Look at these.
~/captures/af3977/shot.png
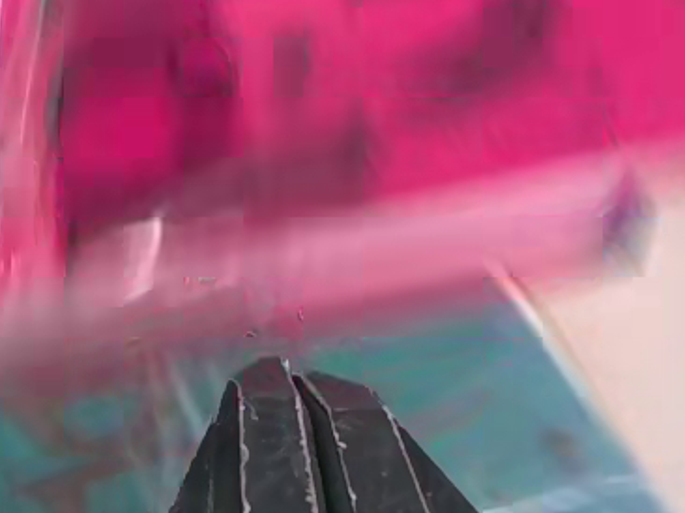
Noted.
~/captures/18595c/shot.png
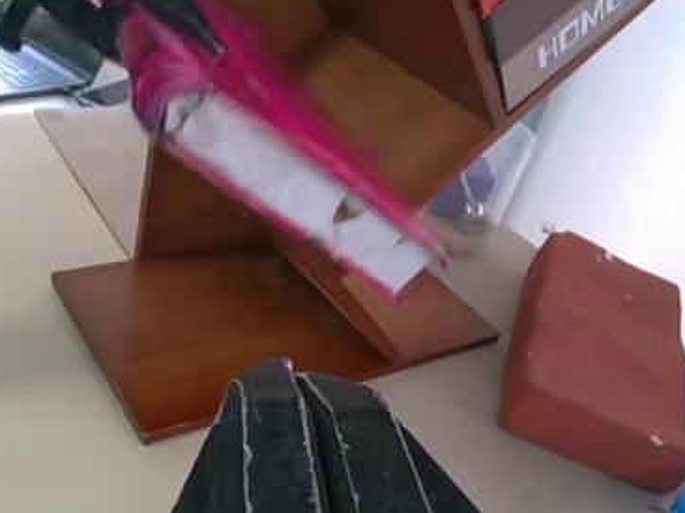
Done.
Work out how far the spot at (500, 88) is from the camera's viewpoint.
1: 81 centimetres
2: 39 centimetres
2

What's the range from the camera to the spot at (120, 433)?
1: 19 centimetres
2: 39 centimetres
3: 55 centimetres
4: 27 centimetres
2

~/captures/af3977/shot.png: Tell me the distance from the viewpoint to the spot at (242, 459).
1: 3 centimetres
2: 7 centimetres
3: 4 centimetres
2

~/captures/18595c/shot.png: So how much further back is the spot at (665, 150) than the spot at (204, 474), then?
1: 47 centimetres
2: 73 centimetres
2

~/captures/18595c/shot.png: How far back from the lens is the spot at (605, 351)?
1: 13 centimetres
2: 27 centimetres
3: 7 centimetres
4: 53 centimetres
4

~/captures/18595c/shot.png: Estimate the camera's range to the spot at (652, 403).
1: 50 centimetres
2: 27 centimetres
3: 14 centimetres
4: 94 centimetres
1

